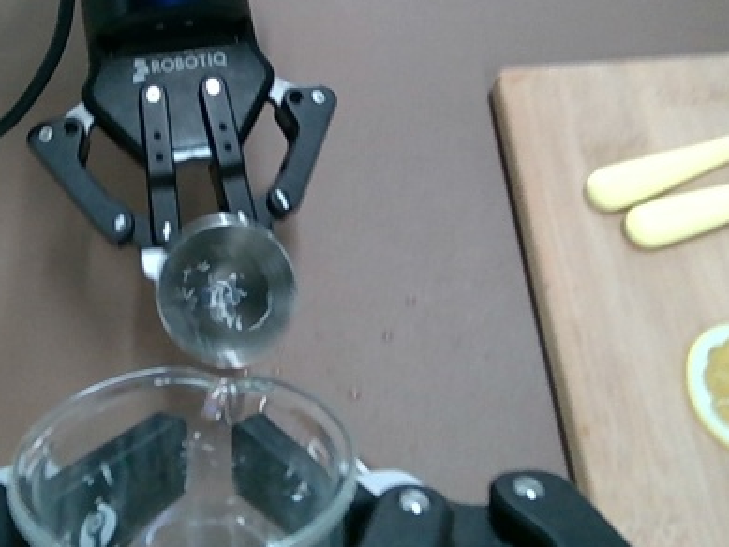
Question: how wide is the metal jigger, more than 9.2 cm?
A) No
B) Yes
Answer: A

